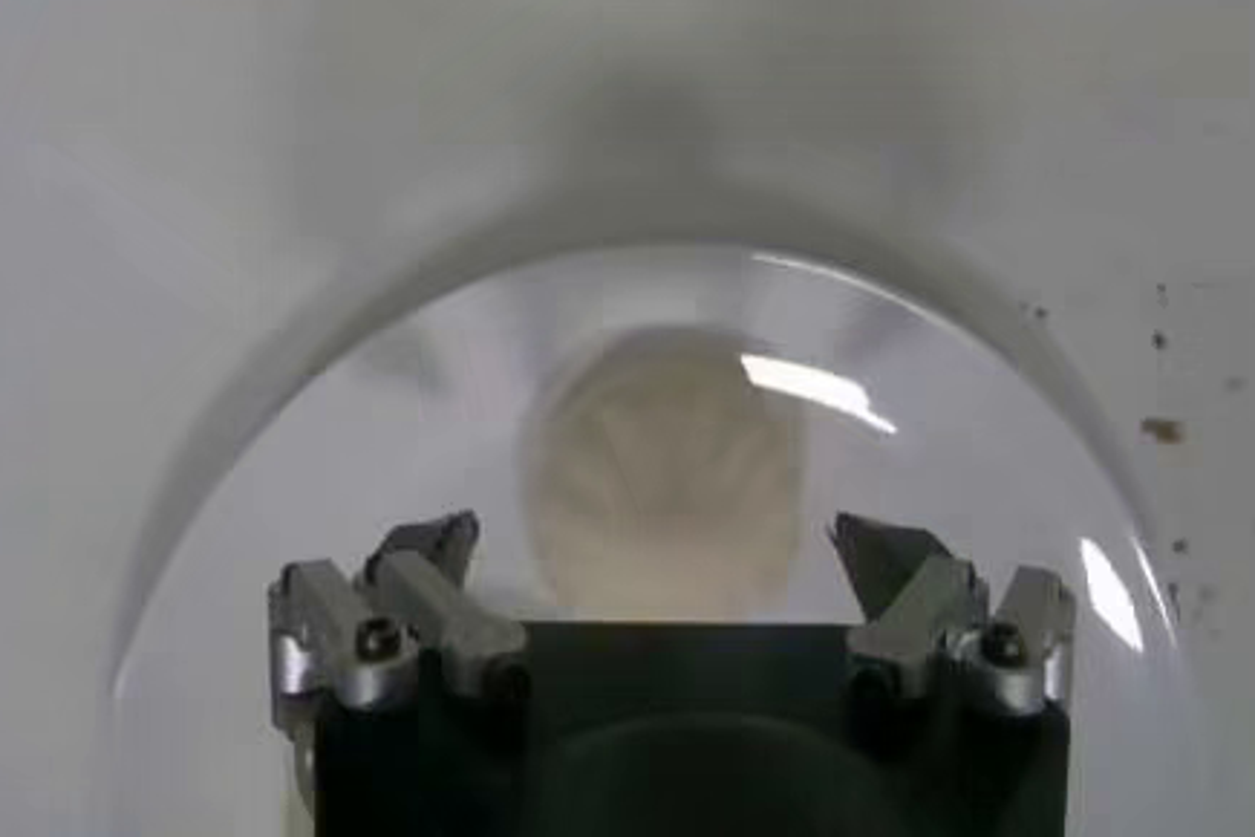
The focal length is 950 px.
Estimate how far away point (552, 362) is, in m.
0.271
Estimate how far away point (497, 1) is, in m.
0.291
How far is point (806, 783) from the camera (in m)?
0.125
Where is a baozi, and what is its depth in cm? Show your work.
Pixel: (667, 469)
Endpoints: (527, 462), (803, 486)
Size in pixels = √((803 - 527)² + (486 - 462)²) = 277 px
Physical size ≈ 8.3 cm
Distance from the camera = focal length · physical size / size in pixels = 950 · 8.3 / 277 = 28.5 cm
